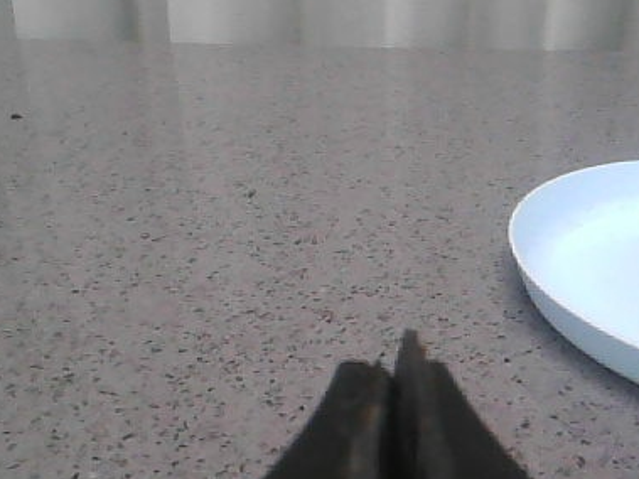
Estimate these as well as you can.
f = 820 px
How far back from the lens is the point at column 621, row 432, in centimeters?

23.1 cm.

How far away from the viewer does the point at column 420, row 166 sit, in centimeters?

42.9 cm, roughly.

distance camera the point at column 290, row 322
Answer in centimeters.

About 29.1 cm from the camera.

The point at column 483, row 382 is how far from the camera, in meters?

Around 0.255 m.

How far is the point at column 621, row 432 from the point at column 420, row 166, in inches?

Looks like 8.7 in.

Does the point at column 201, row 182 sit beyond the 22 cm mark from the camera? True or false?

True.

